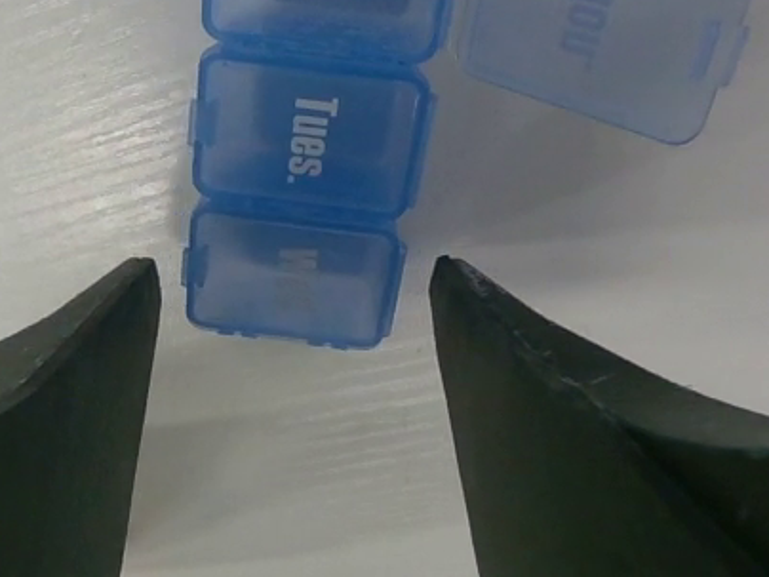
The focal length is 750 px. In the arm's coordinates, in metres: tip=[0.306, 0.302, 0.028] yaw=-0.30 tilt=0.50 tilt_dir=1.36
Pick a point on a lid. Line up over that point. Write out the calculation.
Lid: at (259, 275)
Going straight down, the gripper lands at: (294, 273)
Error right in the picture ≈ -0.006 m
Error up in the picture ≈ 0.005 m
Picture right, in the arm's axes = (cos(yaw), sin(yaw)) = (cos(-0.30), sin(-0.30)) = (0.955, -0.296)
Picture up, in the arm's axes = (-sin(yaw), cos(yaw)) = (0.296, 0.955)
Move = error right · picture right + error up · picture up = -0.006 · (0.955, -0.296) + 0.005 · (0.296, 0.955) = (-0.004, 0.007) m
New position = tip + move = (0.306, 0.302) + (-0.004, 0.007) = (0.302, 0.309) m
Distance to move = √((-0.004)² + 0.007²) = 0.008 m
Lined up to begin with (within 0.02 m)? 0.008 < 0.02, so yes
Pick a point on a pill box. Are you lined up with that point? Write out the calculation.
Pill box: at (343, 99)
Going straight down, the gripper lands at: (294, 273)
Error right in the picture ≈ 0.009 m
Error up in the picture ≈ 0.038 m
Picture right, in the arm's axes = (cos(yaw), sin(yaw)) = (cos(-0.30), sin(-0.30)) = (0.955, -0.296)
Picture up, in the arm's axes = (-sin(yaw), cos(yaw)) = (0.296, 0.955)
Move = error right · picture right + error up · picture up = 0.009 · (0.955, -0.296) + 0.038 · (0.296, 0.955) = (0.020, 0.034) m
New position = tip + move = (0.306, 0.302) + (0.020, 0.034) = (0.326, 0.336) m
Distance to move = √(0.020² + 0.034²) = 0.039 m
Lined up (within 0.02 m)? 0.039 ≥ 0.02, so no
